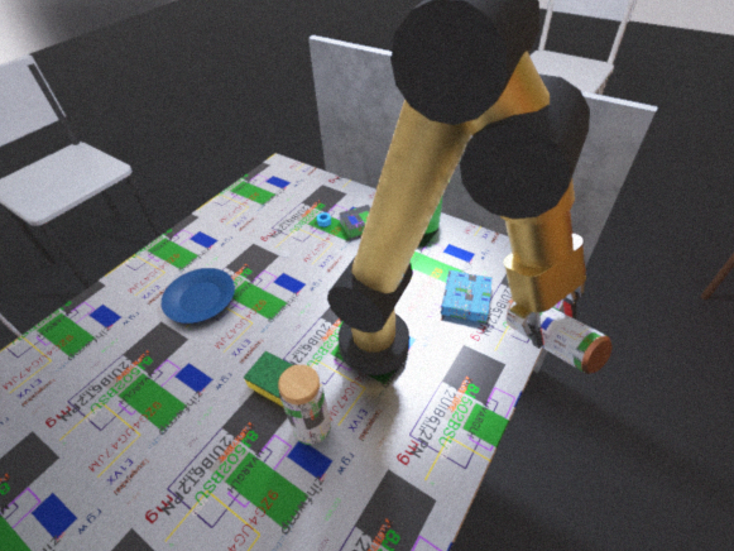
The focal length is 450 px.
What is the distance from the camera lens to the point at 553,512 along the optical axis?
135.0cm

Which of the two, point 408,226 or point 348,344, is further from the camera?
point 348,344

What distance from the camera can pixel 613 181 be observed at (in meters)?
1.05

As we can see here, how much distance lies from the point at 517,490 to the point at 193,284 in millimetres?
1145

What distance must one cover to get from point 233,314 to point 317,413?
13.84 inches

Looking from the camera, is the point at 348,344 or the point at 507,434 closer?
the point at 348,344

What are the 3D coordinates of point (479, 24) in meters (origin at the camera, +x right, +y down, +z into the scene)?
(0.085, -0.191, 0.338)

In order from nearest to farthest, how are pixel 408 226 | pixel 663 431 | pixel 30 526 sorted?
pixel 408 226
pixel 30 526
pixel 663 431

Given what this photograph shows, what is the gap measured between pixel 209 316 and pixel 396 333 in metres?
0.38

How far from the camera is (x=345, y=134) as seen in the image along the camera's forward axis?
1440 mm

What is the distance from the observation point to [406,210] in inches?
20.82

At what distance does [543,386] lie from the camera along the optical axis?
163.2 centimetres

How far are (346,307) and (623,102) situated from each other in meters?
0.75

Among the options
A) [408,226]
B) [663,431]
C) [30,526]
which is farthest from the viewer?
[663,431]

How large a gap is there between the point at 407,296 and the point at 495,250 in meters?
0.24

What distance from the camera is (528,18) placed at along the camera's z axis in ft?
1.25

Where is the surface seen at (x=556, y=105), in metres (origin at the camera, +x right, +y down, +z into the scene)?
(0.176, -0.158, 0.415)

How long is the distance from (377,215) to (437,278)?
0.43m

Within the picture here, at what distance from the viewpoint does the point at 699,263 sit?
2006 millimetres

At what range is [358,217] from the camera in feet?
3.50

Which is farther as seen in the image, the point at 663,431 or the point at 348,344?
the point at 663,431

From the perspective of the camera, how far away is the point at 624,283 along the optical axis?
1.95 metres

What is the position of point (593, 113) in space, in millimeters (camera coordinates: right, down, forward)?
(499, -358, 982)
